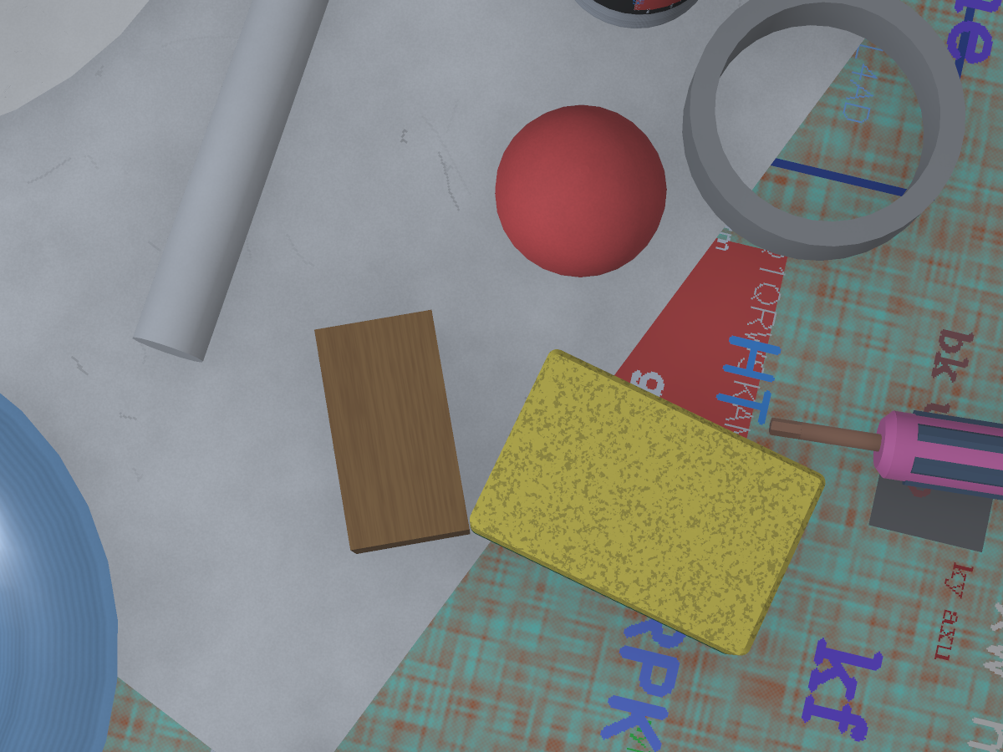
The distance from the camera to the surface at 101,586 is 60.4 cm.
The distance from the camera to the surface at 460,479 is 59.7 cm.
The distance from the camera to the ball near 580,190 is 58.3 cm.
